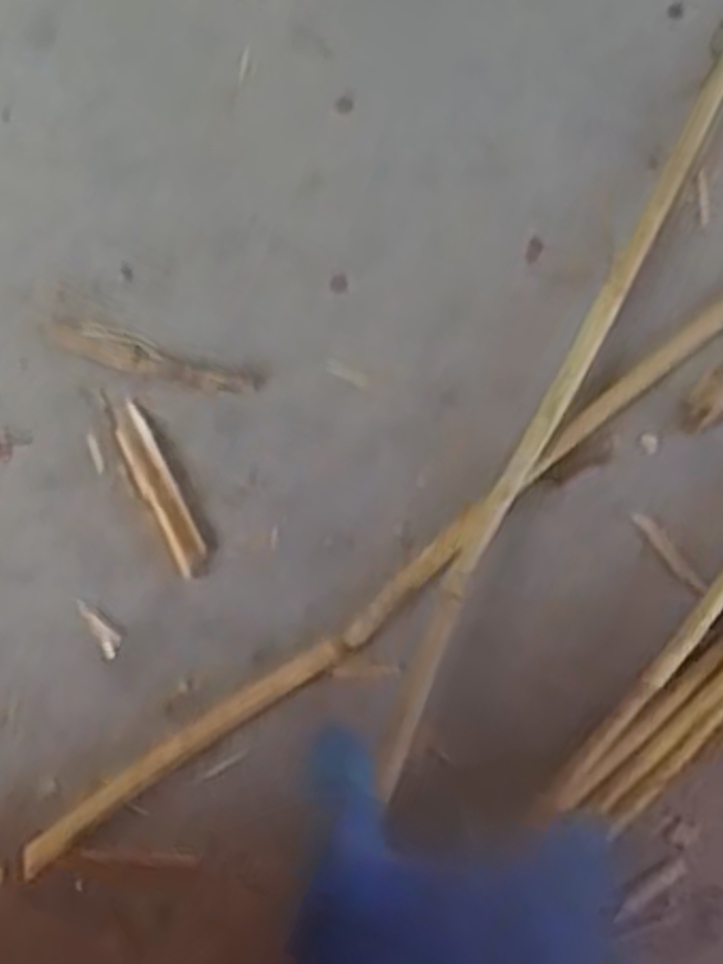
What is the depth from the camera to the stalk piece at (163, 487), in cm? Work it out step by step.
Edge pixels: (114, 400), (200, 574)
Actual span across the view ≈ 9.3 cm
Span in the image = √((200 - 114)² + (574 - 400)²) = 194 px
Focal length ≈ 1280 px
Distance from the camera = focal length × actual span / span in the image = 1280 × 9.3 / 194 = 61.4 cm
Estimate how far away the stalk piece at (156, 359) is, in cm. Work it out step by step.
Edge pixels: (46, 326), (257, 390)
Actual span across the view ≈ 10.6 cm
Span in the image = √((257 - 46)² + (390 - 326)²) = 220 px
Distance from the camera = focal length × actual span / span in the image = 1280 × 10.6 / 220 = 61.7 cm
